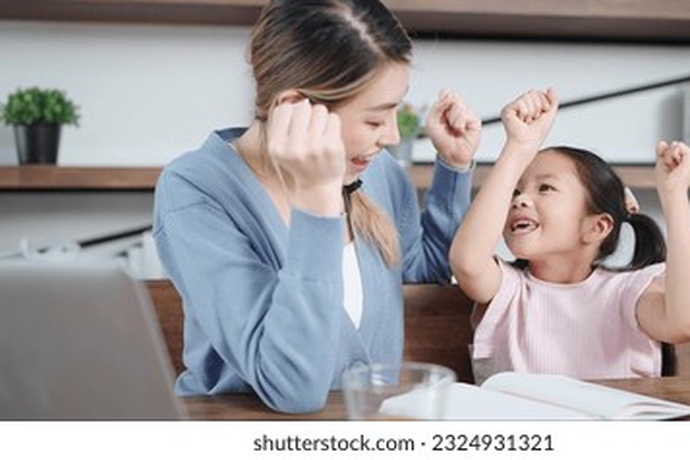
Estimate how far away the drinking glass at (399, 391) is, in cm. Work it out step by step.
Edge pixels: (342, 382), (455, 380)
Real size ≈ 7.7 cm
Size in pixels = √((455 - 342)² + (382 - 380)²) = 113 px
Focal length ≈ 1060 px
Distance from the camera = focal length · real size / size in pixels = 1060 · 7.7 / 113 = 72.2 cm
